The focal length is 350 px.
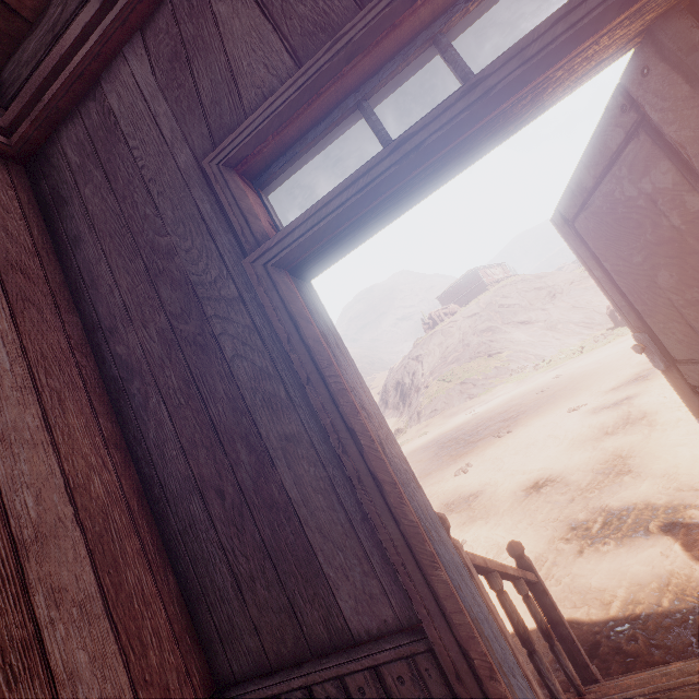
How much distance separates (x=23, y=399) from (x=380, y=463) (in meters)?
1.47

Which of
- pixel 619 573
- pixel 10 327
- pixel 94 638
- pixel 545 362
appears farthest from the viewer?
pixel 545 362

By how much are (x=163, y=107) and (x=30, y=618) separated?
2096 millimetres

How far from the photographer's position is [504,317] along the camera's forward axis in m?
32.3

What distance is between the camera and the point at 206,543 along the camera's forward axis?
59.2 inches

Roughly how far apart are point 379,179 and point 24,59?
7.74 feet

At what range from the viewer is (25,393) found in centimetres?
144

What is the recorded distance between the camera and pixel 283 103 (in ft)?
4.47

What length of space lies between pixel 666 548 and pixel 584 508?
1.46 meters

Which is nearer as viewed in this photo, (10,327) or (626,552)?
(10,327)

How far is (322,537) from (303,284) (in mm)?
1006

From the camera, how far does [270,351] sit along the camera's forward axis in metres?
1.42

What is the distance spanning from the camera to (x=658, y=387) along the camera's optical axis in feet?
24.9

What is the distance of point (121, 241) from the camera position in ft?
5.71

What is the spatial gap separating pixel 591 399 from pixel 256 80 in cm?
1149

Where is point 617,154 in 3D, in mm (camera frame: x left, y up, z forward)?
(-1201, 873, 1565)

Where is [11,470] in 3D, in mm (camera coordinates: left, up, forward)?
(1235, -441, 1277)

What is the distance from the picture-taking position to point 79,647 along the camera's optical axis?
46.6 inches

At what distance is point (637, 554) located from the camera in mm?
3609

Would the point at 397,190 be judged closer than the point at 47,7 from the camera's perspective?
Yes

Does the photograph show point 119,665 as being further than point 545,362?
No

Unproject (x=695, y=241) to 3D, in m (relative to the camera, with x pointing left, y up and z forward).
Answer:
(-1.41, 0.44, 1.42)

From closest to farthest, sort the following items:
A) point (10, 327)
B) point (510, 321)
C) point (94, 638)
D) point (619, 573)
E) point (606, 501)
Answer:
point (94, 638)
point (10, 327)
point (619, 573)
point (606, 501)
point (510, 321)
